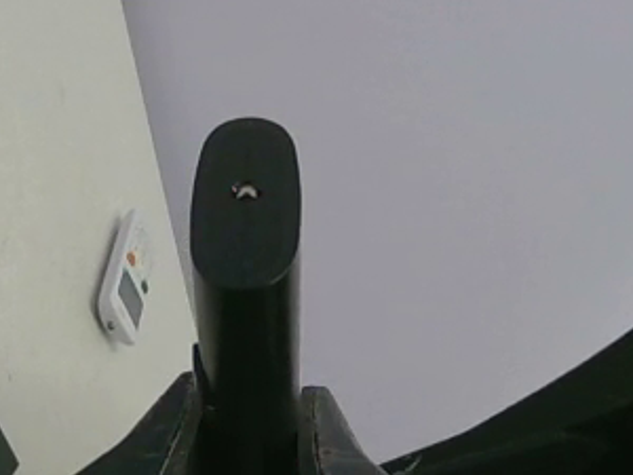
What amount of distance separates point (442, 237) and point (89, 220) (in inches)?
14.78

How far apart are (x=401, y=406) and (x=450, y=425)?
2.02 inches

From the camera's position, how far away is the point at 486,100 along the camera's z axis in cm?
87.3

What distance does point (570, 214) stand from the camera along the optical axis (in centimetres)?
84.1

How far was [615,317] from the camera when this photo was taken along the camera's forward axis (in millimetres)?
817

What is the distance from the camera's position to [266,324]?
0.323ft

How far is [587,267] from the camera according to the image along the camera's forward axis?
82.9cm

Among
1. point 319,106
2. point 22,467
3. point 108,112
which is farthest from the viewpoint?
point 319,106

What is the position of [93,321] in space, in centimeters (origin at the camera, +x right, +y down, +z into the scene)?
(-15.9, 6.0, 58.3)

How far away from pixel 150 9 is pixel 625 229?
561 mm

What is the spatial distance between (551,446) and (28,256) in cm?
39.1

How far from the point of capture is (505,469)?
0.652 feet

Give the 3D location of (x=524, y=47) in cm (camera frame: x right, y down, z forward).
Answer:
(21.2, -19.3, 87.6)

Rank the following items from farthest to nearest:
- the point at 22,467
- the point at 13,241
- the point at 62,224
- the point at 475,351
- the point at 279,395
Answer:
the point at 475,351 → the point at 62,224 → the point at 13,241 → the point at 22,467 → the point at 279,395

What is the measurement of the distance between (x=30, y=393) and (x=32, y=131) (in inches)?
7.74

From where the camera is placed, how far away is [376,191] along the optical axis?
2.866 feet

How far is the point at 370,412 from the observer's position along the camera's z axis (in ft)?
2.741

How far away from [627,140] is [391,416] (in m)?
0.362

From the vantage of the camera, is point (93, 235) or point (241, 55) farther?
point (241, 55)

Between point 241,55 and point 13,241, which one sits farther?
point 241,55

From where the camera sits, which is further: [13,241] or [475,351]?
[475,351]

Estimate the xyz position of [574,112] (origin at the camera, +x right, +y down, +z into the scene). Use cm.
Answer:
(26.0, -12.4, 85.7)

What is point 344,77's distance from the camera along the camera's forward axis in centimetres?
90.0
